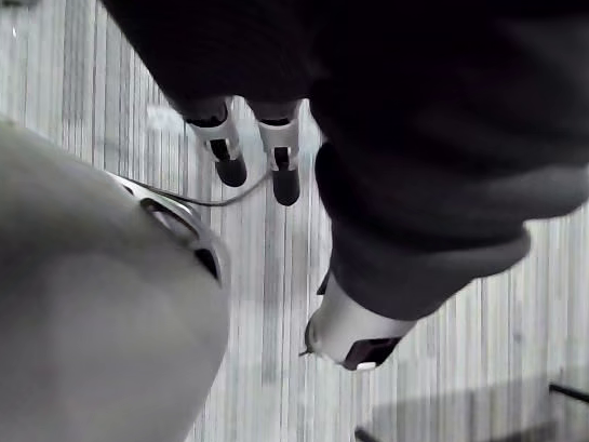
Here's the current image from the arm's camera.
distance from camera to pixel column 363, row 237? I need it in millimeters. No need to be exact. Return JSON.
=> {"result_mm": 81}
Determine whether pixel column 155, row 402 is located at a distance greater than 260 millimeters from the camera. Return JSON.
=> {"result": false}
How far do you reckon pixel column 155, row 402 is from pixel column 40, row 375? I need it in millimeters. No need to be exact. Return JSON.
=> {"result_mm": 55}
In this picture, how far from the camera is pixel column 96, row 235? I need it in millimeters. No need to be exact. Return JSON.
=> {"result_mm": 126}
